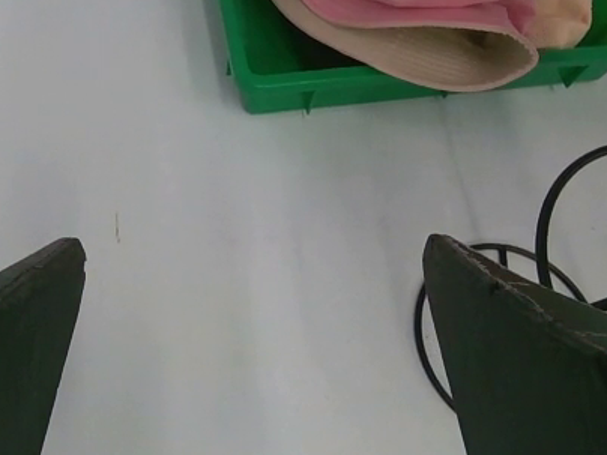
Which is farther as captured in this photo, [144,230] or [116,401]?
[144,230]

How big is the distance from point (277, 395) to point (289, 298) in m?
0.07

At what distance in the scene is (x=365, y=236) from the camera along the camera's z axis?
0.46 metres

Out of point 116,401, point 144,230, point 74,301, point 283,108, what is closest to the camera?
point 74,301

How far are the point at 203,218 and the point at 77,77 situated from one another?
0.538 ft

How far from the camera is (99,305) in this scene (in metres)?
0.40

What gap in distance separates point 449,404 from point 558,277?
14.1 cm

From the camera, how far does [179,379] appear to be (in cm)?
39.7

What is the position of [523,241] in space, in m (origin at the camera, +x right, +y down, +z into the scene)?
(0.176, 0.010, 0.487)

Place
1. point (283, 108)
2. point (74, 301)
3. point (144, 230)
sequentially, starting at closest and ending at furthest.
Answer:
point (74, 301)
point (144, 230)
point (283, 108)

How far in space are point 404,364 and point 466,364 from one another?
1.030 feet

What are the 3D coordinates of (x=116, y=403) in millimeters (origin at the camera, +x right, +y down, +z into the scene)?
(-122, 115, 384)

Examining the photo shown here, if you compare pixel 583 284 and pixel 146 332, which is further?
pixel 583 284

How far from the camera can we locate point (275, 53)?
19.96 inches

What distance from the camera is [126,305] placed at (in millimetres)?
408

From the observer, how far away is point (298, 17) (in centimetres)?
46.6

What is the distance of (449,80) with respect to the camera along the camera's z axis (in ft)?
1.39

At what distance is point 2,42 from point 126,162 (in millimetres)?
158

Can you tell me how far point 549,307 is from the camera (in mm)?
101

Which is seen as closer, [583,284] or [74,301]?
[74,301]

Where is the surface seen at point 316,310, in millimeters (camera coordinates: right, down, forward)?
(9, 59, 433)

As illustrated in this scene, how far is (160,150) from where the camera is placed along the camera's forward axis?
0.46 meters

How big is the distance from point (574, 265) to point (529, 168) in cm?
8.7
